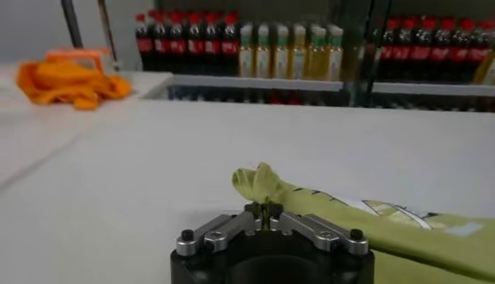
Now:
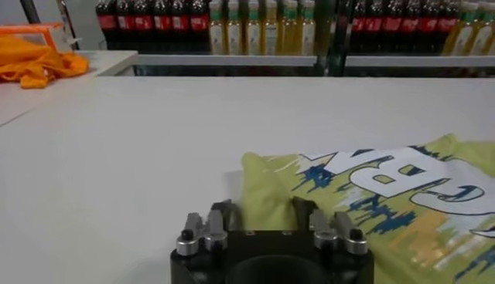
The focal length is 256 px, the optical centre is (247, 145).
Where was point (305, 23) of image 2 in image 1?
[332, 50]
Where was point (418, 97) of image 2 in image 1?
[454, 133]
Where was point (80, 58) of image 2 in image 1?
[124, 81]
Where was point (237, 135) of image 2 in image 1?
[277, 167]
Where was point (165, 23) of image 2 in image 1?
[197, 47]
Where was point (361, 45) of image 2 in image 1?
[388, 72]
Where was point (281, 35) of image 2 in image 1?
[308, 61]
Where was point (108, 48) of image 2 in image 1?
[144, 69]
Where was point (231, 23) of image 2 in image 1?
[260, 48]
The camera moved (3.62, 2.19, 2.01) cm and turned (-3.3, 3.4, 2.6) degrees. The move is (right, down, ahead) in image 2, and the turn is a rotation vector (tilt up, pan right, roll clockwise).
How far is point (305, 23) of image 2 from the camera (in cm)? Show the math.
Match in image 1: (332, 50)
Lens distortion: small
With the camera's turn undone = (332, 50) rotated by (3.3, -3.4, -2.6) degrees = (313, 31)
Disparity in x = 313 - 305 = 8 px, too small to triangulate
Depth ~ 97.8 cm
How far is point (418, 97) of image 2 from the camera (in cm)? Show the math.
Match in image 1: (454, 133)
Lens distortion: small
With the camera's turn undone = (454, 133) rotated by (3.3, -3.4, -2.6) degrees = (430, 110)
Disparity in y = 110 - 97 = 13 px
Pixels from centre = 110 - 145 = -35 px
Depth = (focal length * move down - pixels from centre * move ahead) / disparity = (256 * 2.19 - (-35) * 2.01) / 13 = (560.64 - (-70.35)) / 13 = 630.99 / 13 = 48.5 cm
